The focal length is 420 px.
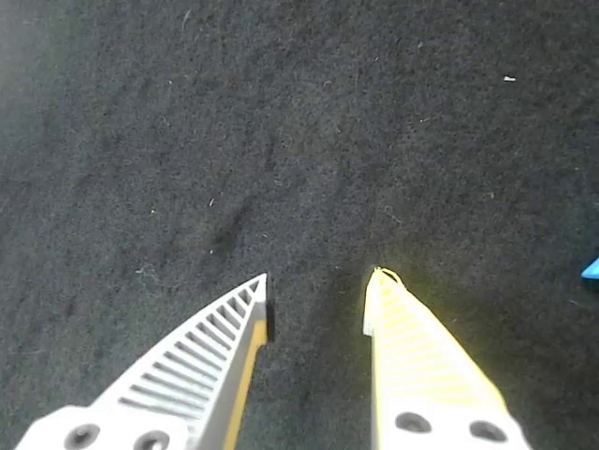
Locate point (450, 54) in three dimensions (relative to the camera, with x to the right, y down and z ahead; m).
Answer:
(0.057, -0.058, 0.150)

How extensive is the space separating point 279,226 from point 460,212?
0.199 ft

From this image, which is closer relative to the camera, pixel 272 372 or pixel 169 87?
pixel 272 372

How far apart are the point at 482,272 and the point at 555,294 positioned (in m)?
0.021

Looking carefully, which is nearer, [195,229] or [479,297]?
[479,297]

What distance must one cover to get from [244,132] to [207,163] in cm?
1.9

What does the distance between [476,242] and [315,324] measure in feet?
0.190

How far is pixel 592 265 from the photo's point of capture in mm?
123

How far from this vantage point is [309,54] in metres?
0.162

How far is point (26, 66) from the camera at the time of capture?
0.640 ft

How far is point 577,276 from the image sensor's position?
0.417ft

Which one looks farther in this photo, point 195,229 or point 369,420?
point 195,229

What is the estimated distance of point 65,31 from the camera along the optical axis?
19.3cm

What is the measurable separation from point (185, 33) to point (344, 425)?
0.524 feet

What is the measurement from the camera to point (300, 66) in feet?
0.532

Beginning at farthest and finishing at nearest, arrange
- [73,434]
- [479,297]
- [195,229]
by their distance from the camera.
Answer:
[195,229]
[479,297]
[73,434]

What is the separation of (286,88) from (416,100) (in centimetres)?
4.8

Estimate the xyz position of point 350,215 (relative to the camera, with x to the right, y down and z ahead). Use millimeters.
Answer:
(21, -2, 146)

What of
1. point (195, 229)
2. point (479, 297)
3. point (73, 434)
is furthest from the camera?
point (195, 229)

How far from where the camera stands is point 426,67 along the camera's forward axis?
0.151 metres

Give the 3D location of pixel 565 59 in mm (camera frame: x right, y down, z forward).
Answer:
(91, -53, 140)

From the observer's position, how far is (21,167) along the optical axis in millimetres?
184

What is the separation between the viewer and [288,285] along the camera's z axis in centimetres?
14.6
